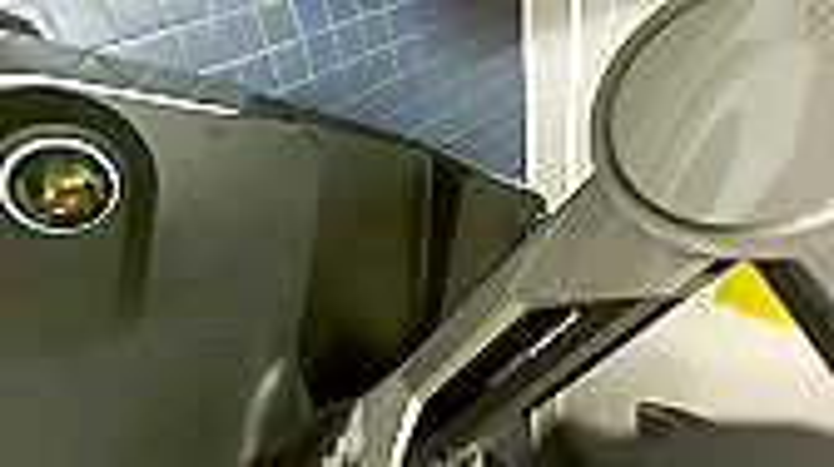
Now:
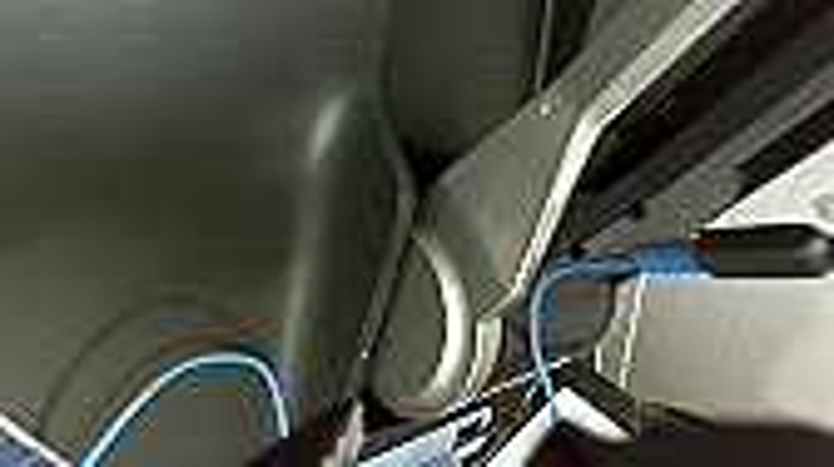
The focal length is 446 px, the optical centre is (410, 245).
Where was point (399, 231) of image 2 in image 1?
[312, 461]
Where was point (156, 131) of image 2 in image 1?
[155, 431]
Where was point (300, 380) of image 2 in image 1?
out of view
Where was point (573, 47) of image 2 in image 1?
[441, 281]
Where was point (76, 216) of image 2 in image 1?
out of view
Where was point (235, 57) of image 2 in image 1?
[205, 375]
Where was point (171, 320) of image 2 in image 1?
out of view
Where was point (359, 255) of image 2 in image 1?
out of view
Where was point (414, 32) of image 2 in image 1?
[324, 303]
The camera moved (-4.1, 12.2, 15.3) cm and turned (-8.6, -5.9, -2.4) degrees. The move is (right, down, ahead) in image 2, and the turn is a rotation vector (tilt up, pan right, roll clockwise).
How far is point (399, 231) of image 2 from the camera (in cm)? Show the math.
Same point in image 1: (312, 461)
Lens distortion: small
Without the rotation = (312, 461) rotated by (8.6, 5.9, 2.4) degrees = (357, 378)
Shift in y = 378 − 231 = 147 px
Pixels from centre = 378 − 245 = 133 px
Depth = (focal length × move down − pixels from centre × move ahead) / shift = (446 × 12.2 − 133 × 15.3) / 147 = (5441.2 − 2034.9) / 147 = 3406.3 / 147 = 23.2 cm
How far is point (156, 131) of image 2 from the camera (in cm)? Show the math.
Same point in image 1: (155, 431)
Lens distortion: small
Without the rotation = (155, 431) rotated by (8.6, 5.9, 2.4) degrees = (217, 341)
Shift in y = 341 − 131 = 210 px
Pixels from centre = 341 − 245 = 96 px
Depth = (focal length × move down − pixels from centre × move ahead) / shift = (446 × 12.2 − 96 × 15.3) / 210 = (5441.2 − 1468.8) / 210 = 3972.4 / 210 = 18.9 cm
